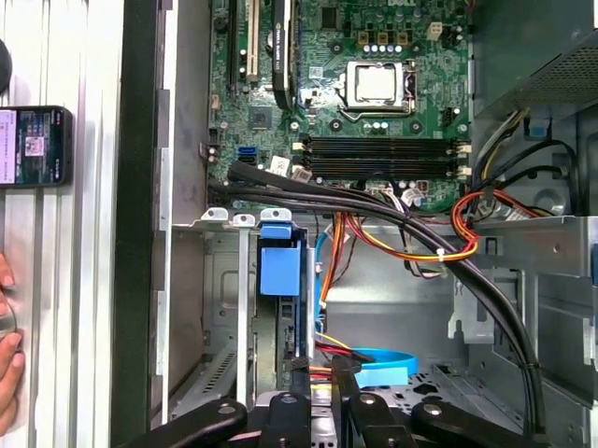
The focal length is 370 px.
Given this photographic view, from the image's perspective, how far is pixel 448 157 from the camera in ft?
1.119

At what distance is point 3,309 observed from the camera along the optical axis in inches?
13.87

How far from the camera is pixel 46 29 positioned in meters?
0.375

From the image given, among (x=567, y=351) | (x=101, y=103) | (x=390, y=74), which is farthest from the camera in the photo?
(x=101, y=103)

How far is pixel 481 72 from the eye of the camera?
343 millimetres

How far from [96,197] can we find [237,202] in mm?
150

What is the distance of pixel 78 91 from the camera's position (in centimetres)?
37.3

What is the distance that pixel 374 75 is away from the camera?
1.139 ft

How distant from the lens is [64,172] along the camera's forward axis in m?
0.359

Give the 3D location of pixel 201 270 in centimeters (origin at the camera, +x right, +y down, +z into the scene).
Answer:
(-9.3, 3.9, 35.0)

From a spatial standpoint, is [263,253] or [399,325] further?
[399,325]

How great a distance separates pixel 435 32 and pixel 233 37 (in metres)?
0.190

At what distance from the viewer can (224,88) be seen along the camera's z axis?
0.353m

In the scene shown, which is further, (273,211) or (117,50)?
(117,50)

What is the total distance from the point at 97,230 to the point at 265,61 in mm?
235

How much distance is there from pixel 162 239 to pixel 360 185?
0.186 m

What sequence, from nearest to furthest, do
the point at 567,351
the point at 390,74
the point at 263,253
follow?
the point at 263,253, the point at 567,351, the point at 390,74

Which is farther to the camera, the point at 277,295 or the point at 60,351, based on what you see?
the point at 60,351

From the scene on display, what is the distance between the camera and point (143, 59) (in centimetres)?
19.3

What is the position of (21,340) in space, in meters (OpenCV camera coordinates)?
(-0.280, 0.112, 0.367)

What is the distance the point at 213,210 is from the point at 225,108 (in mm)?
182

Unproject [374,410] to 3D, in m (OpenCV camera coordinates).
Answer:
(0.022, 0.052, 0.106)

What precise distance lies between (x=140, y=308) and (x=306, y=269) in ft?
0.301
